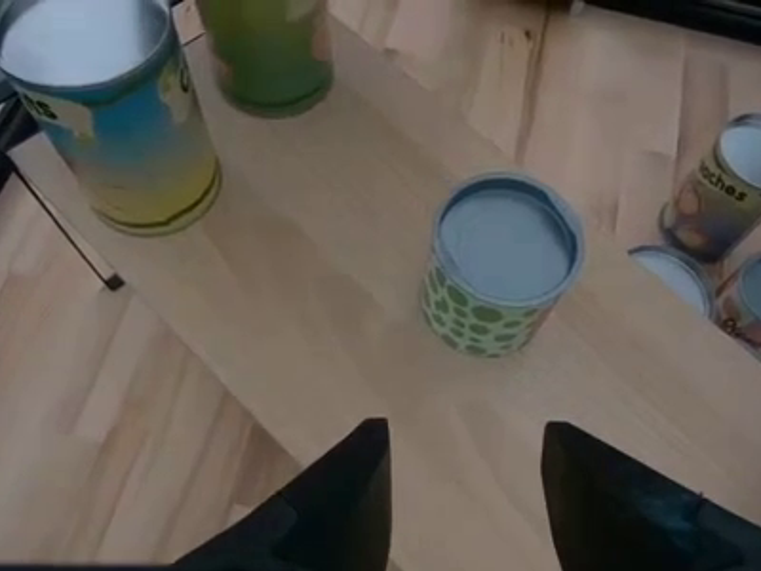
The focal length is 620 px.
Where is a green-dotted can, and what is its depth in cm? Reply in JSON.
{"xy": [499, 265], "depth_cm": 25.5}
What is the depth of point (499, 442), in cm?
28.1
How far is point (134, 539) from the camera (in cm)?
38.6
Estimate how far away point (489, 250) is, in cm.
25.7
